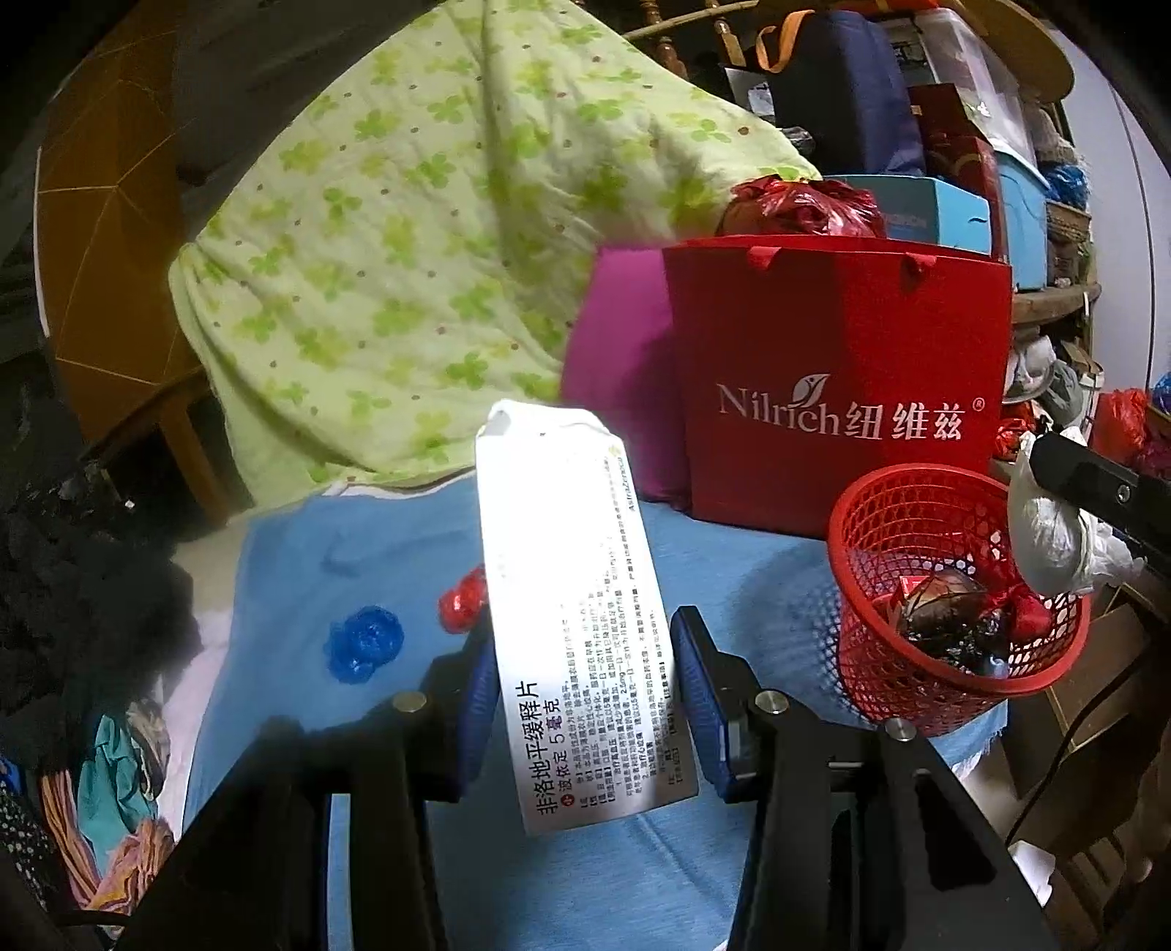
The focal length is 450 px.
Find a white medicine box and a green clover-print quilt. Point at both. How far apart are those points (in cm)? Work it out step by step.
White medicine box: at (579, 608), depth ≈ 10.3 cm
Green clover-print quilt: at (440, 242), depth ≈ 90.6 cm
Gap across the image ≈ 72.9 cm
Depth gap = 90.6 − 10.3 = 80.3 cm
Straight-line distance = √(gap across the image² + depth gap²) = √(72.9² + 80.3²) = 108.5 cm
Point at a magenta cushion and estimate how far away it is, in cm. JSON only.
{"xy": [623, 381], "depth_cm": 58.1}
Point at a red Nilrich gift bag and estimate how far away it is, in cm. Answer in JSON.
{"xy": [842, 381], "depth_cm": 32.7}
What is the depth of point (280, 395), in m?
0.83
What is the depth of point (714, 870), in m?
0.22
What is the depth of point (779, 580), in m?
0.43
